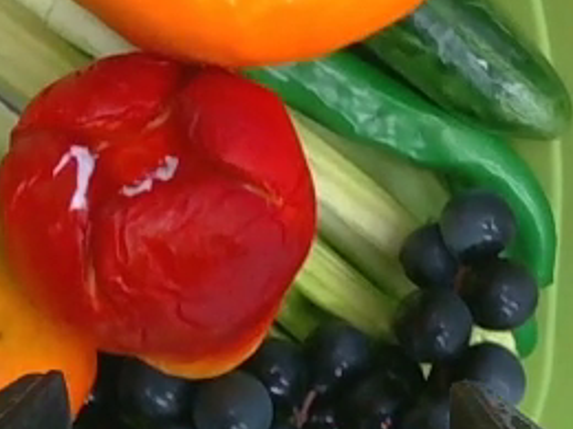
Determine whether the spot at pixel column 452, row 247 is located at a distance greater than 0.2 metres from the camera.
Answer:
Yes
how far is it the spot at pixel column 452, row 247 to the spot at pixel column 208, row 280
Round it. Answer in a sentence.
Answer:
The spot at pixel column 452, row 247 and the spot at pixel column 208, row 280 sit about 0.09 metres from each other.
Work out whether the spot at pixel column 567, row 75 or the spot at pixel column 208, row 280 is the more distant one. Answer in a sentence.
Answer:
Checking the spot at pixel column 567, row 75 against the spot at pixel column 208, row 280, the farther from the camera turns out to be the spot at pixel column 567, row 75.
